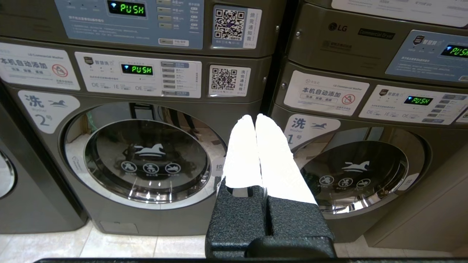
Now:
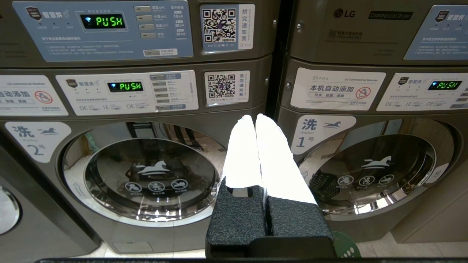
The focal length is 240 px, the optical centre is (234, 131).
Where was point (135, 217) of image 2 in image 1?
[126, 197]
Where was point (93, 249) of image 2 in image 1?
[80, 226]
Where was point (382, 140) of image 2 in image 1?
[364, 145]
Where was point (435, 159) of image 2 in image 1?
[407, 168]
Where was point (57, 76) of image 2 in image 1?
[76, 53]
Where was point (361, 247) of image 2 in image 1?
[336, 248]
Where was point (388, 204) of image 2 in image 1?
[363, 206]
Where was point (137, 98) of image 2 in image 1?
[146, 81]
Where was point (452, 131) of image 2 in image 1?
[423, 143]
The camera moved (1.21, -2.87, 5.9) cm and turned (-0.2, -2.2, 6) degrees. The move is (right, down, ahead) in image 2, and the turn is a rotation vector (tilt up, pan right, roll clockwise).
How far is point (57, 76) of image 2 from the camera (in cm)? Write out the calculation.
Same point in image 1: (76, 53)
Lens distortion: small
With the camera's turn undone = (76, 53) rotated by (0.2, 2.2, -6) degrees = (82, 70)
Shift in x = 82 − 57 = 25 px
Pixels from centre = 82 − 234 = -152 px
Depth = (focal length × move right − pixels from centre × move ahead) ÷ shift = (240 × 1.21 − (-152) × 5.9) ÷ 25 = (290.4 − (-896.8)) ÷ 25 = 1187.2 ÷ 25 = 47.5 cm
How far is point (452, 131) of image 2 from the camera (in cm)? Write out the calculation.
Same point in image 1: (423, 143)
Lens distortion: small
With the camera's turn undone = (423, 143) rotated by (0.2, 2.2, -6) degrees = (439, 122)
Shift in x = 439 − 452 = -13 px
Pixels from centre = 439 − 234 = 205 px
Depth = (focal length × move right − pixels from centre × move ahead) ÷ shift = (240 × 1.21 − 205 × 5.9) ÷ (-13) = (290.4 − 1209.5) ÷ (-13) = -919.1 ÷ (-13) = 70.7 cm
